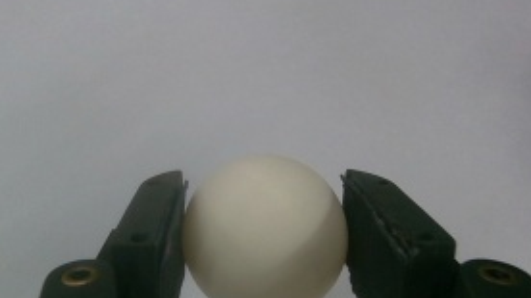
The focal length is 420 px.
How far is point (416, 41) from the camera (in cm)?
29.2
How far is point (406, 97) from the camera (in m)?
0.263
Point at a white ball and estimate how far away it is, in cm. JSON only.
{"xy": [264, 220], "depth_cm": 8.0}
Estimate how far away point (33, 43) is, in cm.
24.3
